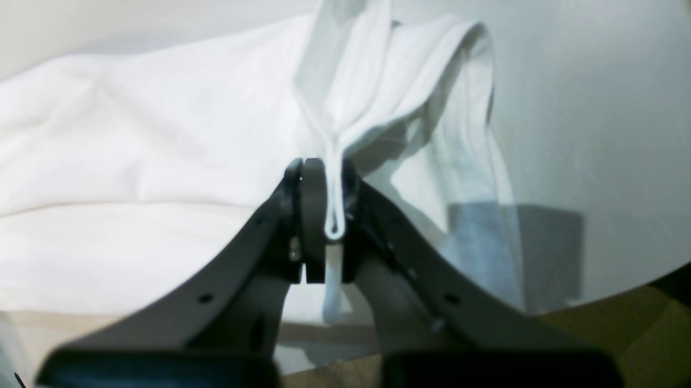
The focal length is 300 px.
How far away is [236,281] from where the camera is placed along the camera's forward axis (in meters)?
0.063

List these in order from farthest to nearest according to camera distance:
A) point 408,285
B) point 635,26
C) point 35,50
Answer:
point 35,50 → point 635,26 → point 408,285

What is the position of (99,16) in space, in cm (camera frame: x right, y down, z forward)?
(-15.9, -11.5, 18.9)

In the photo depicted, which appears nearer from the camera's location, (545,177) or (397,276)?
(397,276)

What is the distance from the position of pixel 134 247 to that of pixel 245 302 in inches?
5.45

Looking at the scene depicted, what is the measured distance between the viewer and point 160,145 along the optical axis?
16.0 cm

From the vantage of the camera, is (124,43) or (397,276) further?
(124,43)

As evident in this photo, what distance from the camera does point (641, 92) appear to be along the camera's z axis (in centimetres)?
14.8

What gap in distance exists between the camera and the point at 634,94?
0.149m

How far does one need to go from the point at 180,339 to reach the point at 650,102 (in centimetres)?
21.9

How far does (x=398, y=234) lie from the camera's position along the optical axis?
0.079m

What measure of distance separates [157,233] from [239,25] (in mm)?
128

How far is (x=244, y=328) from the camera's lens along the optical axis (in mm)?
65

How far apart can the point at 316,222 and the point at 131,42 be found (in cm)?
18.9

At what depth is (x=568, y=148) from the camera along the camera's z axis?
0.520 ft

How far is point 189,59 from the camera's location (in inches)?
6.27

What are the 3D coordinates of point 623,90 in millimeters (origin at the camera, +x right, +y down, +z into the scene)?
(143, -53, 150)

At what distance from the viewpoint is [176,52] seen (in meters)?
0.160

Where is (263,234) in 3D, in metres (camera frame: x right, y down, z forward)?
(-0.022, 0.011, 0.079)

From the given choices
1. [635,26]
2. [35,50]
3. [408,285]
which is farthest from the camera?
[35,50]

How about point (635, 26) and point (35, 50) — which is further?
point (35, 50)

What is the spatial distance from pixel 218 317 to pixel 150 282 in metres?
0.139

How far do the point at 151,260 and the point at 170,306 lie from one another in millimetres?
130
